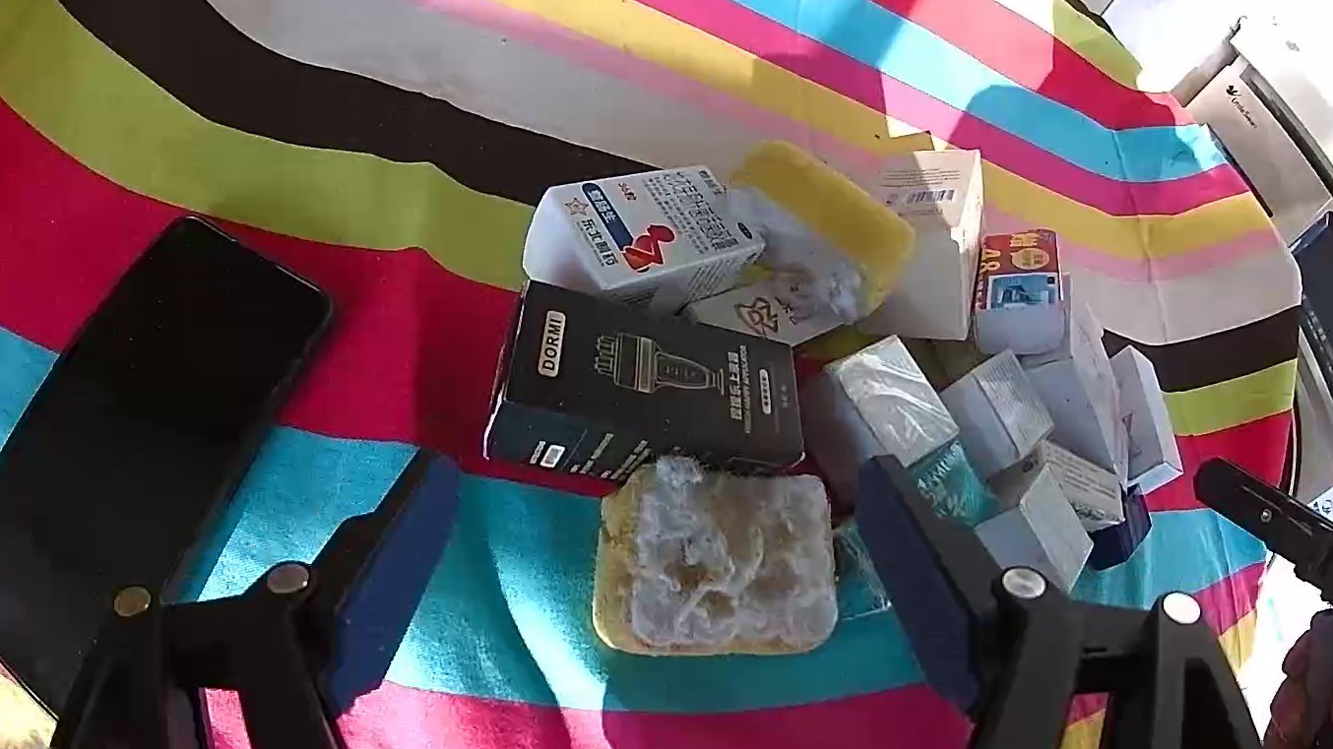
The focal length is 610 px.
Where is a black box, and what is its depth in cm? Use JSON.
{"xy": [603, 385], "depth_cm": 15.4}
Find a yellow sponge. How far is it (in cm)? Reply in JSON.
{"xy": [816, 220], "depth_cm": 19.7}
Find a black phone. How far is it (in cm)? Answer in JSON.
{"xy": [149, 416], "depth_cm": 12.8}
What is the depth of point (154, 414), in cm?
12.9
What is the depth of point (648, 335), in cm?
16.7
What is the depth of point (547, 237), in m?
0.179
